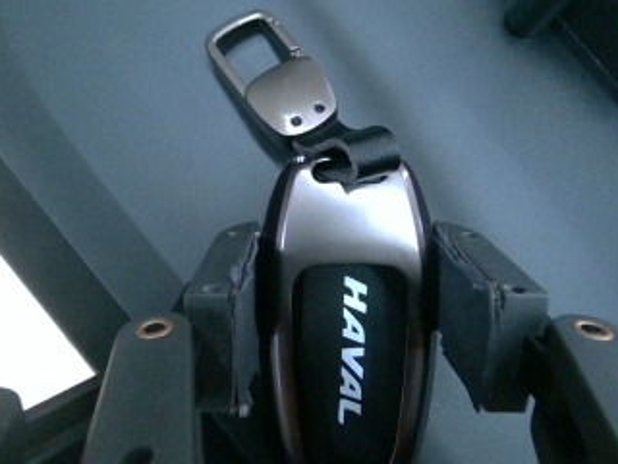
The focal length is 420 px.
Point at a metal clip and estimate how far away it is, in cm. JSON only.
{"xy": [288, 97], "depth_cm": 10.9}
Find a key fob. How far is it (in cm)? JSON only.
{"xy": [342, 304], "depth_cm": 8.7}
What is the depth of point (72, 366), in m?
0.114
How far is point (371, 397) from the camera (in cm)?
8.6
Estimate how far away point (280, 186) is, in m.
0.091
